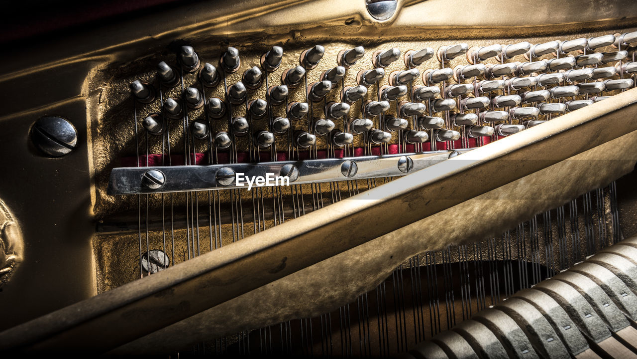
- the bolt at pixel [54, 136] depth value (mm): 210
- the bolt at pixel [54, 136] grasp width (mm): 24
